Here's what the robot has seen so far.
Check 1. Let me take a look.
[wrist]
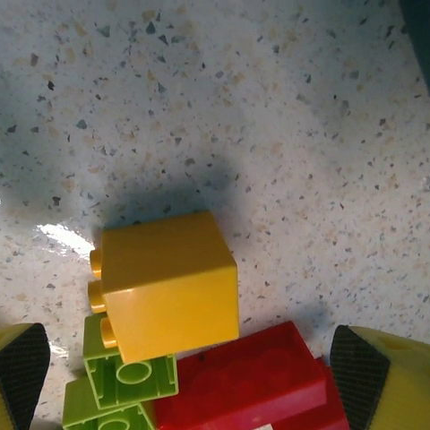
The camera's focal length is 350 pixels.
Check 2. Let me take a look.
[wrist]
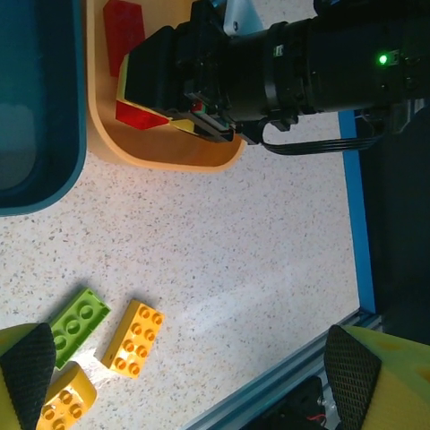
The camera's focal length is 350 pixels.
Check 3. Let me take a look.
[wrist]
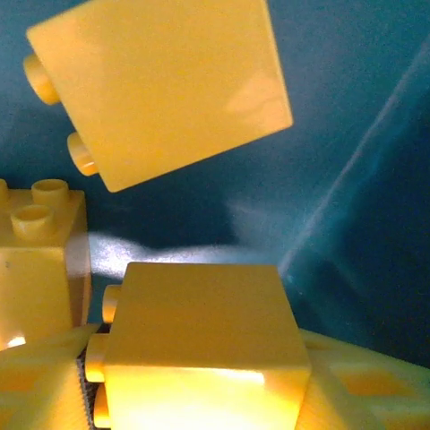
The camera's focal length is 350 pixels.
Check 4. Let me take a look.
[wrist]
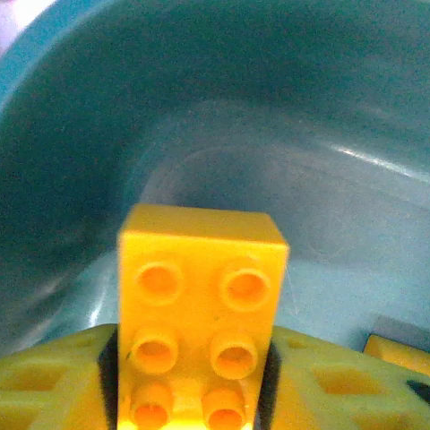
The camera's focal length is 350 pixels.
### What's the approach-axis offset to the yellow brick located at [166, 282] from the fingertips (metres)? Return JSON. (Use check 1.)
{"value_m": 0.009}

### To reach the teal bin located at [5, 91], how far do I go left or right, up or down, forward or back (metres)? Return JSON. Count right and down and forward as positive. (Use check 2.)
{"right_m": -0.147, "down_m": -0.036, "forward_m": 0.218}

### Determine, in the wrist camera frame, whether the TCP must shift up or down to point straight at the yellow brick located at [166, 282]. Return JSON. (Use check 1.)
{"value": "up"}

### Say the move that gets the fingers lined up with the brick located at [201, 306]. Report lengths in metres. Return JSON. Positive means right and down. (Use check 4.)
{"right_m": 0.002, "down_m": -0.022}

